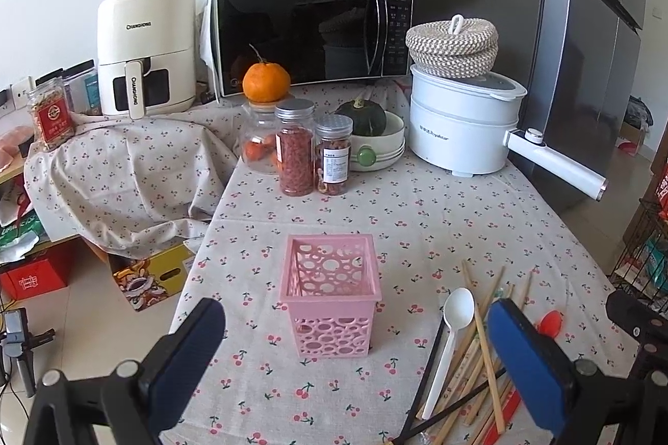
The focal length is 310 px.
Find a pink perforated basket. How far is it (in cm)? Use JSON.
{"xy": [330, 280], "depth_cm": 30.5}
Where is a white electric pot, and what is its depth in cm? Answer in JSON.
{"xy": [463, 130], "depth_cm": 50.8}
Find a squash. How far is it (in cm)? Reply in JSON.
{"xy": [367, 114], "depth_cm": 53.6}
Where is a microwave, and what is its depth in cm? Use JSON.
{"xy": [324, 24], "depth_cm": 56.5}
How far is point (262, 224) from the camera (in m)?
0.436
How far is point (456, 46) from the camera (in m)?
0.425
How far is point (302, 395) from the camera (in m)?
0.246
